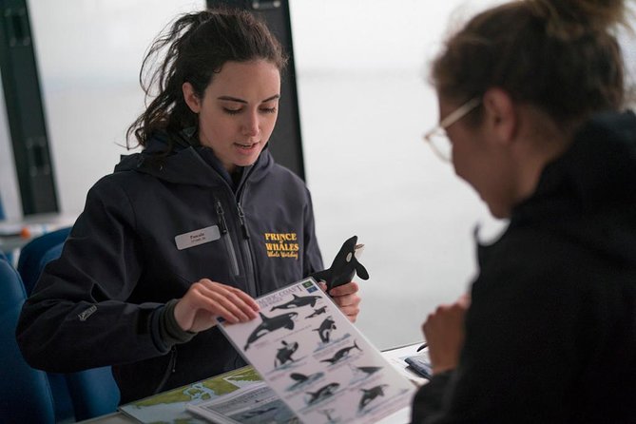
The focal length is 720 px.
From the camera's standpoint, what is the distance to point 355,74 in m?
3.93

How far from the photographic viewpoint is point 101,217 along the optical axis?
5.16 feet

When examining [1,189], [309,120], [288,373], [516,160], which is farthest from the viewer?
[1,189]

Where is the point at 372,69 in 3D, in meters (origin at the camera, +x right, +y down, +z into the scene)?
(0.29, -0.77, 3.88)

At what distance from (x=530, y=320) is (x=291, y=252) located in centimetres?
107

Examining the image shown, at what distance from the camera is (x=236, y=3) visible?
98.2 inches

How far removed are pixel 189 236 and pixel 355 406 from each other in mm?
612

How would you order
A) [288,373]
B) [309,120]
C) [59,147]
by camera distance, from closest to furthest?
[288,373] → [309,120] → [59,147]

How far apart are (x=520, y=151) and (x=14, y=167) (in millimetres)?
4539

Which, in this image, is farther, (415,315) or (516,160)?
(415,315)

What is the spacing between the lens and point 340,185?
4.85 meters

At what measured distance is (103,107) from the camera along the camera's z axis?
5.04m

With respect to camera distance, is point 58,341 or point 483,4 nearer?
point 483,4

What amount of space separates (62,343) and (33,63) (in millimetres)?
3586

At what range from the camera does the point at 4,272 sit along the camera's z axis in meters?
1.71

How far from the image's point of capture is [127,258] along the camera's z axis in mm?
1594

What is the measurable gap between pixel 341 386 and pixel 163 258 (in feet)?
1.85

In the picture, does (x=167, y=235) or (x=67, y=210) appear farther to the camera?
(x=67, y=210)

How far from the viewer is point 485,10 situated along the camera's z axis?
0.93m

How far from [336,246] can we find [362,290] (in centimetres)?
44

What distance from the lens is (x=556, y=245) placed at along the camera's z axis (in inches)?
31.5

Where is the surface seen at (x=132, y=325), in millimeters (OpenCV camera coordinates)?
(-369, 226, 1428)

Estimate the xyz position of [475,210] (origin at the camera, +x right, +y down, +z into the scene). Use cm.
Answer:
(115, -1, 521)
